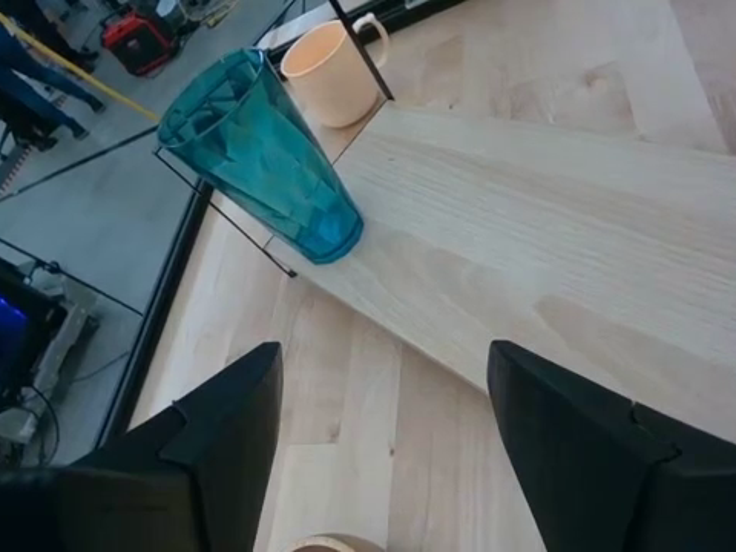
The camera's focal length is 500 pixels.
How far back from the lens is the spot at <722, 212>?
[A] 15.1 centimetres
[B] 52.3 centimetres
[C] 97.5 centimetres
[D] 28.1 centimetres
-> D
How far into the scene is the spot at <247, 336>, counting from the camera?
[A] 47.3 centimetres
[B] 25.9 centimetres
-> A
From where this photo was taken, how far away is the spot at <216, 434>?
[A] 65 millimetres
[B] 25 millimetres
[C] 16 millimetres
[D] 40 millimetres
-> A
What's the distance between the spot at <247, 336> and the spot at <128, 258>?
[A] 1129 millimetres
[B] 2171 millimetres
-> B
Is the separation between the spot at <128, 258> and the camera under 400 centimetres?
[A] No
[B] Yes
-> B
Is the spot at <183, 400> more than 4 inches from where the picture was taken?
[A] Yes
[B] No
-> B
